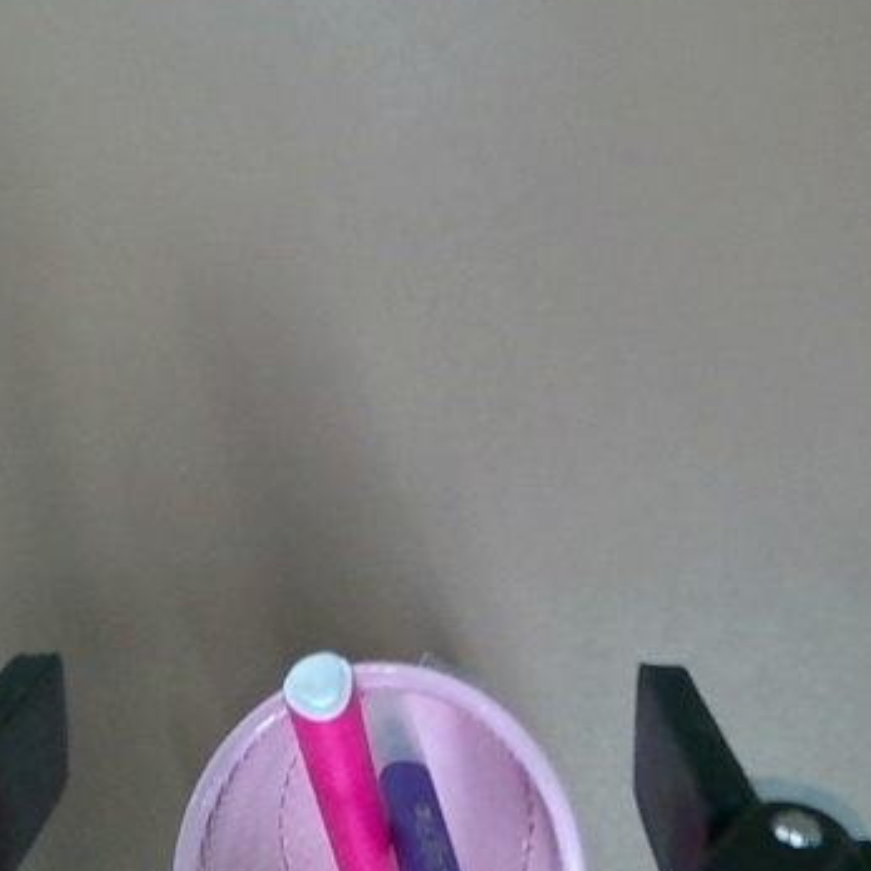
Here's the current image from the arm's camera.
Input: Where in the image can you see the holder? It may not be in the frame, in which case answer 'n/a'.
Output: [219, 812]
